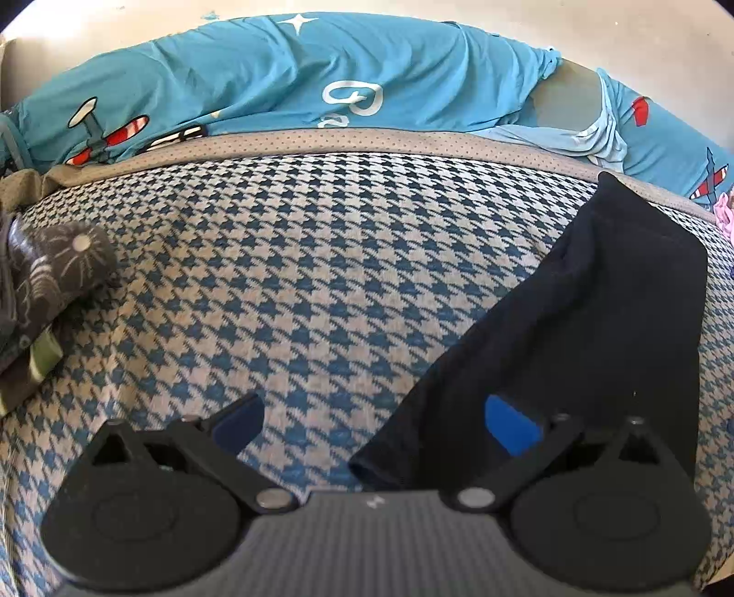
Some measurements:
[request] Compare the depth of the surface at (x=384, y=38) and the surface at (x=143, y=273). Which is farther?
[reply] The surface at (x=384, y=38).
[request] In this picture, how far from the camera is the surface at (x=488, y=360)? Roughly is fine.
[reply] Approximately 0.20 metres.
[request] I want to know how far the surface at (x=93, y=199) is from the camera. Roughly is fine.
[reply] Approximately 0.29 metres.
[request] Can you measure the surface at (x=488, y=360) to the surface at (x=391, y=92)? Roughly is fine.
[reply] Approximately 0.34 metres.
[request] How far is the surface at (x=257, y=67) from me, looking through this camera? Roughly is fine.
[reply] Approximately 0.31 metres.
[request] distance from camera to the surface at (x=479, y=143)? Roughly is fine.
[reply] Approximately 0.37 metres.
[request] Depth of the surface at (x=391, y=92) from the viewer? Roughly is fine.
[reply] Approximately 0.35 metres.
